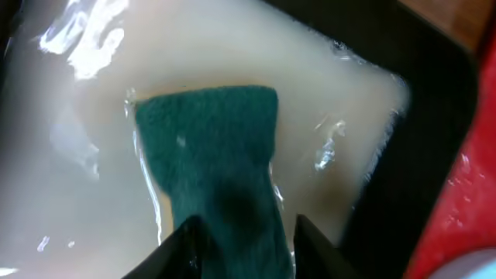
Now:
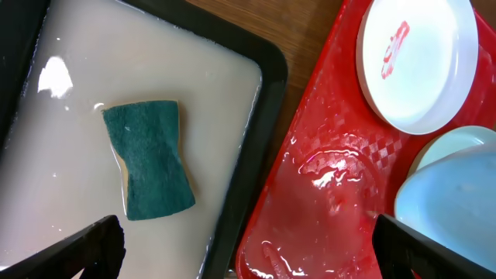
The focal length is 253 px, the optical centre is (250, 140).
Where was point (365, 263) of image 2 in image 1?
out of view
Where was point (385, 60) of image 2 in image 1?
out of view
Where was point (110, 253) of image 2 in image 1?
on the gripper
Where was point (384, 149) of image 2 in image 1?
out of view
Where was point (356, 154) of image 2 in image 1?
out of view
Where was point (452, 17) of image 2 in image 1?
out of view
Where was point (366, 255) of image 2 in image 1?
out of view
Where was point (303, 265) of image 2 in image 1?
out of view
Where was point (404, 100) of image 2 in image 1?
out of view
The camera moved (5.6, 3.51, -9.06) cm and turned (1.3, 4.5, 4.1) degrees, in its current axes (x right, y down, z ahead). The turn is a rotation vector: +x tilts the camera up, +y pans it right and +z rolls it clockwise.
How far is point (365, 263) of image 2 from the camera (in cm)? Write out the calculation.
Match in image 1: out of view, so can't triangulate
Depth by eye ≈ 30.7 cm
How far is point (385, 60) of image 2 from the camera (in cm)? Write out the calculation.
Match in image 1: out of view, so can't triangulate
Depth by eye ≈ 28.0 cm
